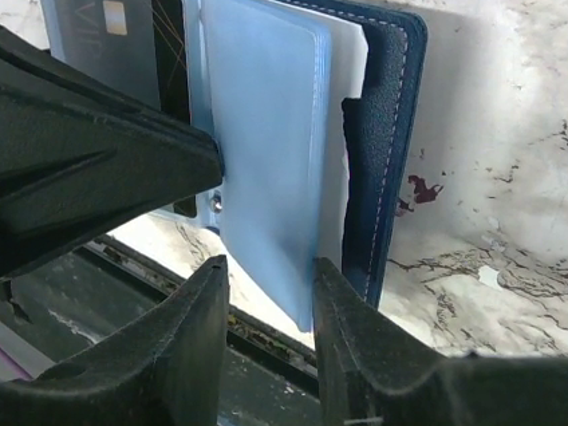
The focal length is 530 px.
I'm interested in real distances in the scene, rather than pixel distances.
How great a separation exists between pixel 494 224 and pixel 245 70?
8.4 centimetres

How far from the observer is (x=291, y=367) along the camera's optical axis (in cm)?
24.9

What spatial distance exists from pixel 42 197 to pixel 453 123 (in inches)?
4.78

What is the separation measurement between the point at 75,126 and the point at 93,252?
0.173 meters

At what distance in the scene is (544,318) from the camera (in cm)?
15.8

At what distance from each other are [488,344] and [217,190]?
0.350 feet

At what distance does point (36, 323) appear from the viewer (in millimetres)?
376

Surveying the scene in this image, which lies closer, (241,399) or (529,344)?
(529,344)

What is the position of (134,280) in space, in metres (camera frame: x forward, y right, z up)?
(0.292, -0.083, -0.037)

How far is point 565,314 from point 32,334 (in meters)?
0.363

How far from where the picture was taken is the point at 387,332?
0.090 m

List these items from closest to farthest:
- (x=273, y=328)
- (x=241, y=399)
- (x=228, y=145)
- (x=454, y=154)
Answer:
(x=454, y=154), (x=228, y=145), (x=273, y=328), (x=241, y=399)

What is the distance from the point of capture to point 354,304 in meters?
0.105

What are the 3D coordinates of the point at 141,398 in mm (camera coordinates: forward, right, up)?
(62, -17, -22)

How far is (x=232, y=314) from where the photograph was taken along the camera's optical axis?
24.9 centimetres

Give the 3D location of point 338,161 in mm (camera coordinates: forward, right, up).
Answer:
(133, 14, 13)

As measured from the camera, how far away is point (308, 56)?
118 millimetres

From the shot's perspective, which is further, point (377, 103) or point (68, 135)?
point (68, 135)

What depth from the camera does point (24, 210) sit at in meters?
0.157

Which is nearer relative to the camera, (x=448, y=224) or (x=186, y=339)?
(x=186, y=339)

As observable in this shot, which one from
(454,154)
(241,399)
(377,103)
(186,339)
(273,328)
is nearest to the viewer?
(186,339)

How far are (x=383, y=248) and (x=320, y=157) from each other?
3.5 cm

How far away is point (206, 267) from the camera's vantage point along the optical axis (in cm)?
13.5
